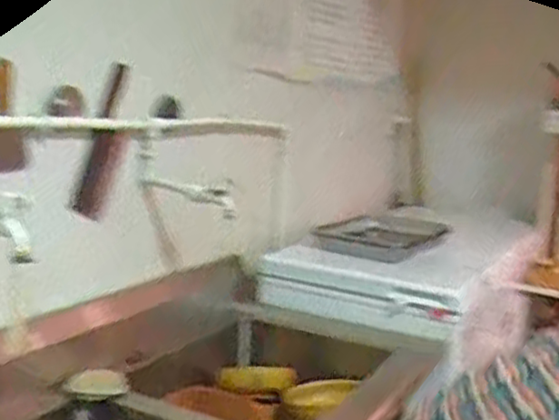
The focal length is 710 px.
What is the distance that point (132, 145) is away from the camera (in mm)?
1473

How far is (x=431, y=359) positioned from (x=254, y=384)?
0.457 metres

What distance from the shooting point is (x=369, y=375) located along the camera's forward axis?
1580 millimetres

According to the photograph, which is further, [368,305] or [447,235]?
[447,235]

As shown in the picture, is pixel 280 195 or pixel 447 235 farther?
pixel 447 235

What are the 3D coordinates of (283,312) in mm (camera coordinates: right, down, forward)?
(10, 258, 1795)

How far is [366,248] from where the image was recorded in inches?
76.52

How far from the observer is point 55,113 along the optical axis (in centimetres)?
129.2

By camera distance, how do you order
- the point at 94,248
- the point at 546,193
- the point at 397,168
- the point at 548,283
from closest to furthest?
the point at 94,248 → the point at 546,193 → the point at 548,283 → the point at 397,168

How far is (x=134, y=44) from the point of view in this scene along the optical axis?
1727mm

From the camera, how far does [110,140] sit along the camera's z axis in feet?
4.672

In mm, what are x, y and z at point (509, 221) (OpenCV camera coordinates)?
(808, 40, 2469)

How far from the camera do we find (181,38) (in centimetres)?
174.1

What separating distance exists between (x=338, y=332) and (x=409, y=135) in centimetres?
124.7

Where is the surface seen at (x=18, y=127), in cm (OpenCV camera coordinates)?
(-44.8, -14.1, 123.2)

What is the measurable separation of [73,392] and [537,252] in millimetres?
1650

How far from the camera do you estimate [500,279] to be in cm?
241.7

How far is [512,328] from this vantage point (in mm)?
2195

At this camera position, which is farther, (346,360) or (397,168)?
(397,168)

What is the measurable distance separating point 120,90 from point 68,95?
12.7cm

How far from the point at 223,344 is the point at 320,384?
322 millimetres

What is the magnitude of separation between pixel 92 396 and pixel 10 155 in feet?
1.556

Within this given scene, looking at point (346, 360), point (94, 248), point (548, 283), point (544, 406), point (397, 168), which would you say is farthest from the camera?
point (397, 168)
